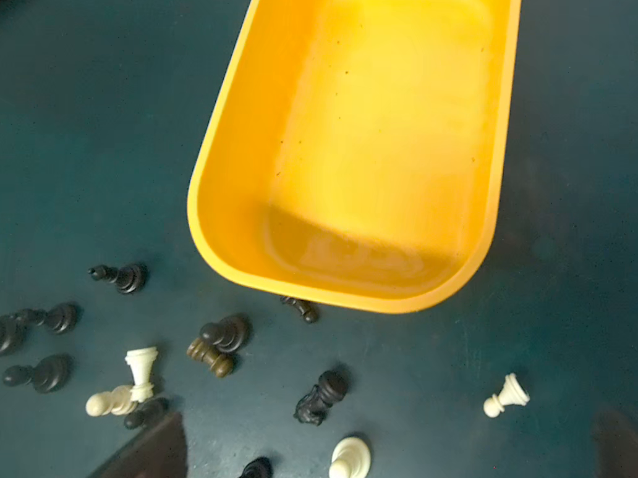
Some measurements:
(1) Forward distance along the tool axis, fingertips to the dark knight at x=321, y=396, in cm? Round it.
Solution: Around 11 centimeters
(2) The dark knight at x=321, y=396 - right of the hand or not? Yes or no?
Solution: No
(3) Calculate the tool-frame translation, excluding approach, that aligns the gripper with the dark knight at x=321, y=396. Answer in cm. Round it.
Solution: Left 3 centimeters and down 11 centimeters
